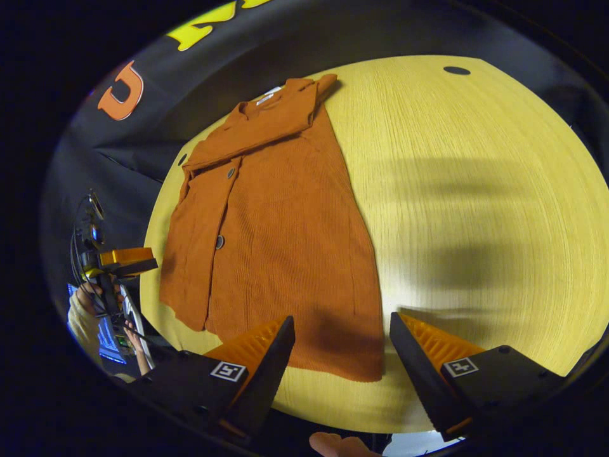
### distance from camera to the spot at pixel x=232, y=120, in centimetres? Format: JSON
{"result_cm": 45.5}

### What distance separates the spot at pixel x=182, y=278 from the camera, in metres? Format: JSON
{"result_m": 0.317}

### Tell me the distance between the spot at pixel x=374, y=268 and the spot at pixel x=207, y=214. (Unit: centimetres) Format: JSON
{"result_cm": 28.4}

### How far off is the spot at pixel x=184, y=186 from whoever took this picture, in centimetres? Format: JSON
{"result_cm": 41.6}

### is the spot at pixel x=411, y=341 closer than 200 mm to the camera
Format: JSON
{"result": true}

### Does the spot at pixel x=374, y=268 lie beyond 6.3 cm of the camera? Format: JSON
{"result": true}

